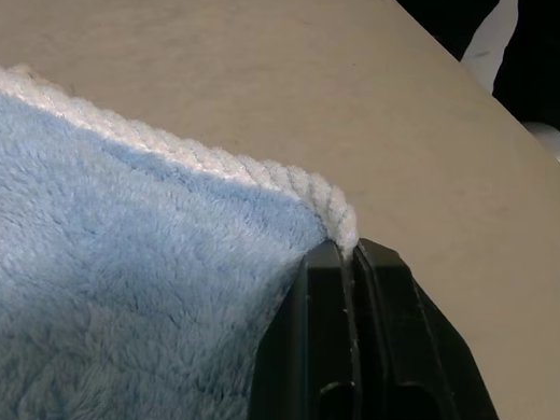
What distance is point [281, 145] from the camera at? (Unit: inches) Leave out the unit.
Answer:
4.8
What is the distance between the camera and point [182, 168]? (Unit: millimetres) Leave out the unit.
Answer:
103
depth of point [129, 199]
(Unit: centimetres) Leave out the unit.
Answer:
10.0
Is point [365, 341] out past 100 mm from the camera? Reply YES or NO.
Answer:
NO
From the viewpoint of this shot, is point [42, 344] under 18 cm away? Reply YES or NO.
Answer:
YES
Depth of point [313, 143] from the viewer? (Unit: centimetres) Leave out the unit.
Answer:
12.5
